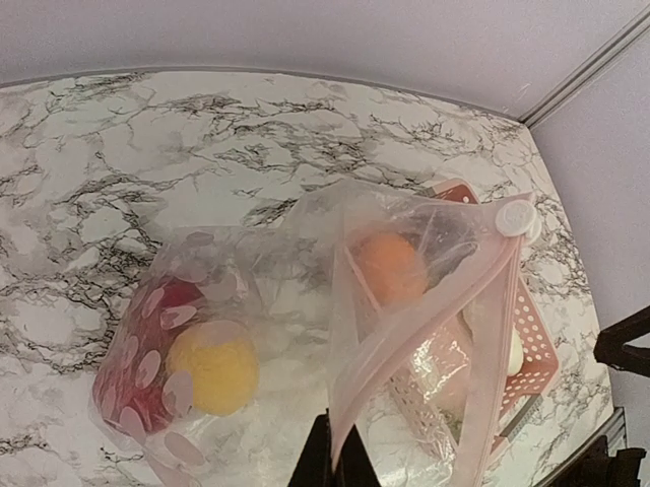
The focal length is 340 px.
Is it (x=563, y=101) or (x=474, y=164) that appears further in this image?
(x=563, y=101)

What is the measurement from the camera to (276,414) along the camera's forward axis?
31.5cm

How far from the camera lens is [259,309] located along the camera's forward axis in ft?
1.146

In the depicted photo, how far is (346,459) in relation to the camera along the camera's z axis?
68mm

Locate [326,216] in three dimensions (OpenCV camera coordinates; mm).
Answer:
(-6, -39, 404)

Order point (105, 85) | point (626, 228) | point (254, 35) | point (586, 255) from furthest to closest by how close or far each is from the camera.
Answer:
point (586, 255) → point (626, 228) → point (254, 35) → point (105, 85)

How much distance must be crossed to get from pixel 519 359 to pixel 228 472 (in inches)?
14.64

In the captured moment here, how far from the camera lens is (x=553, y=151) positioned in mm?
680

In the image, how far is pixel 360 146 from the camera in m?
0.478

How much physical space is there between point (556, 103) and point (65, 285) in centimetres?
96.5

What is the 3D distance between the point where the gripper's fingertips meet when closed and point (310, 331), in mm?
267

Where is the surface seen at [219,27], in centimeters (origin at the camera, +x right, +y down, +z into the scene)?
(-15.8, -31.4, 39.8)

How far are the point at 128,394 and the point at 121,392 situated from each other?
0.010 m

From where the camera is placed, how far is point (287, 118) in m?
0.451

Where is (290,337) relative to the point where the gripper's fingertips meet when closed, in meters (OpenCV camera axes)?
(-0.043, 0.038, 0.257)

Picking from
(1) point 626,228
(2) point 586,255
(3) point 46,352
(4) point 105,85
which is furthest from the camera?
(2) point 586,255

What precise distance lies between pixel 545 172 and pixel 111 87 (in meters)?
0.850

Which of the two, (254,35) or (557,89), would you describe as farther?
(557,89)

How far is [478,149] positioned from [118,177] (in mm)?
589

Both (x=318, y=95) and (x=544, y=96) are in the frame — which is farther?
(x=544, y=96)

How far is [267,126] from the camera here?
1.425 feet

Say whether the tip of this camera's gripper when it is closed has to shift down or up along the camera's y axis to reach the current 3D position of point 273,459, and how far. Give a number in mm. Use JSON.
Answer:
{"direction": "down", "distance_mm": 156}

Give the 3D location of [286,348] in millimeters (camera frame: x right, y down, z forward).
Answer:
(-46, 102, 345)

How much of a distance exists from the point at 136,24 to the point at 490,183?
620 millimetres

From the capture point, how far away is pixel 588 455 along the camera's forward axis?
43.1 cm

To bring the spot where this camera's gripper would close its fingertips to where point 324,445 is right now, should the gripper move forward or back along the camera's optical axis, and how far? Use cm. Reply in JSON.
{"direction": "back", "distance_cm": 1.9}

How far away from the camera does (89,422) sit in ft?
0.805
